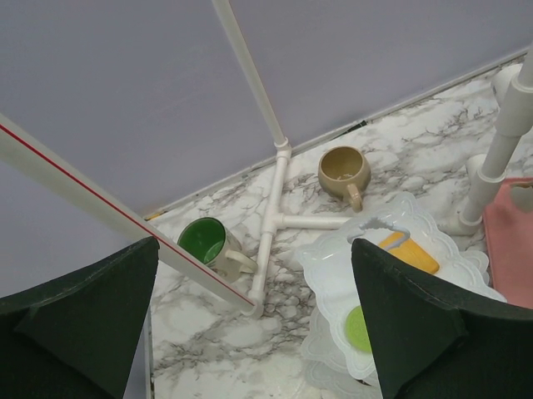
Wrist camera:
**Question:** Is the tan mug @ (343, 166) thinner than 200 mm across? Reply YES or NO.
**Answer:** YES.

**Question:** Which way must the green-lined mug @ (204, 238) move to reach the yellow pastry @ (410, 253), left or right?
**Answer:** right

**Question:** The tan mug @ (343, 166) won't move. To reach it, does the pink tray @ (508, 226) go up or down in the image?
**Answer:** up

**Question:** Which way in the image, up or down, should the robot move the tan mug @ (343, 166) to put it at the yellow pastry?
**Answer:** down

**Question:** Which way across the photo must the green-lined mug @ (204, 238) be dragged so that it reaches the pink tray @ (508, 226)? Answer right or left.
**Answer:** right

